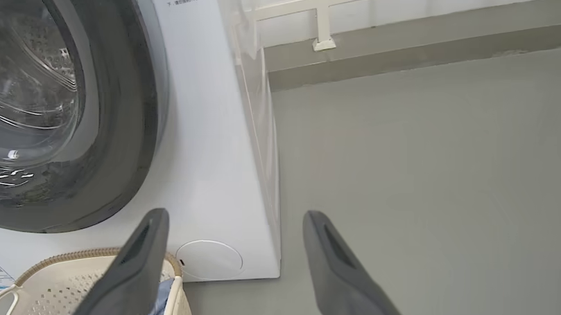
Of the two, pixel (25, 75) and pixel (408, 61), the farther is pixel (408, 61).
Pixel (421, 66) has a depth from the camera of 1094 millimeters.
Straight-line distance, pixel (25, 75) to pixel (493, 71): 1096 millimeters.
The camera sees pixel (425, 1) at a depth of 1196 millimeters.
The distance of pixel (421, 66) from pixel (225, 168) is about 880 millimeters.
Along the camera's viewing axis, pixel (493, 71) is 1017 millimeters out.
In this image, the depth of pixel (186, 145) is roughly 392 millimeters.
